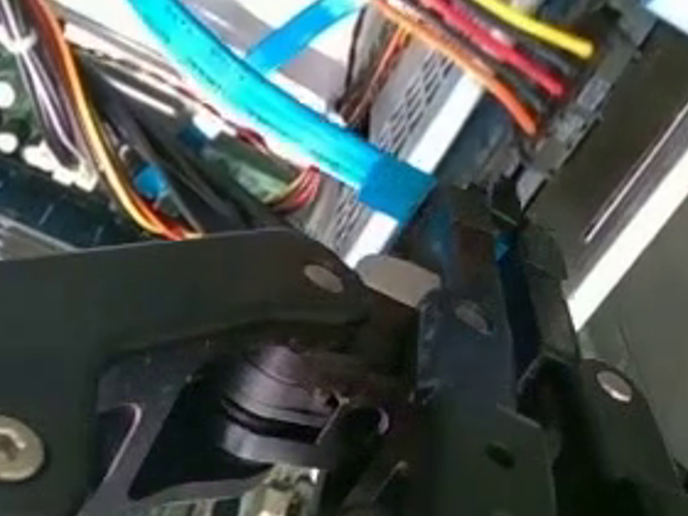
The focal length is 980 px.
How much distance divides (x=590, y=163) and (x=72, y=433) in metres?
0.116

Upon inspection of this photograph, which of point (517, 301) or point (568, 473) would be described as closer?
point (568, 473)

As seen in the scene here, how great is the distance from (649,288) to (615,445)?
0.184m

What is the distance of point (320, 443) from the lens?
0.110 meters

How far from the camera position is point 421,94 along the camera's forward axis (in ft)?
0.641

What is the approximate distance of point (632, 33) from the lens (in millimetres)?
155

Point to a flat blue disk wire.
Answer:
(192, 43)

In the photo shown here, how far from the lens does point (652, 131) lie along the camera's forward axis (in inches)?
6.47

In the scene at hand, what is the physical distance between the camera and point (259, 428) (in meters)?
0.108

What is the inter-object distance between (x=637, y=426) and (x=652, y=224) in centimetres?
6.4

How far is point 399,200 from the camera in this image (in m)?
0.161

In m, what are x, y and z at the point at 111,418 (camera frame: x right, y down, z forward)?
(-0.022, 0.016, 0.096)

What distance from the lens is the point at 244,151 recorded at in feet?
1.002

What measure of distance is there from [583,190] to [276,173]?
0.154m

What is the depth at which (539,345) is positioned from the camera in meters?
0.128

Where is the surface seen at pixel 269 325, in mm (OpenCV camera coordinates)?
(-8, 7, 102)

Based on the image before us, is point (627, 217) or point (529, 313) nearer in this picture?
point (529, 313)

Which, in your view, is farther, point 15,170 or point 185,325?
point 15,170
